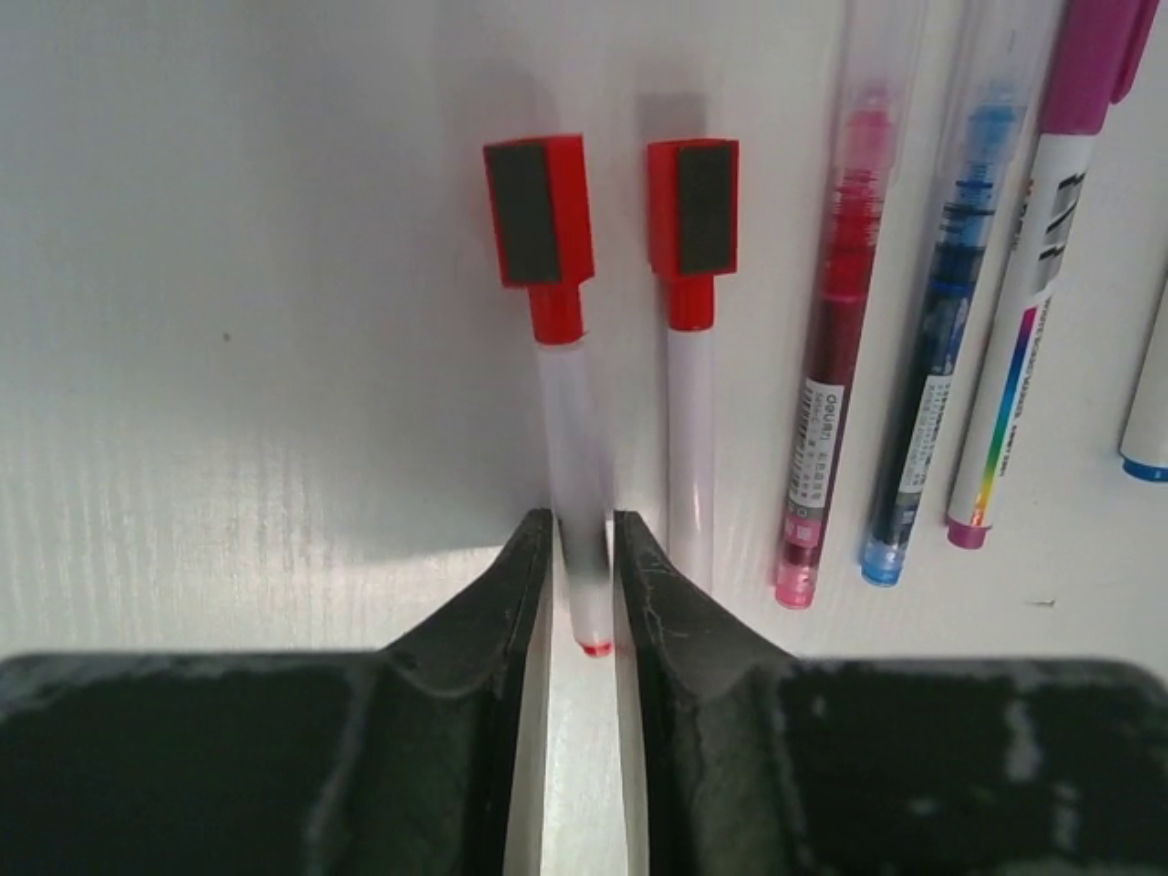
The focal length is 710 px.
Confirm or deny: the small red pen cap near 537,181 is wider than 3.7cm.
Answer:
no
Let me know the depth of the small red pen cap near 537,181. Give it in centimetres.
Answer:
11.0cm
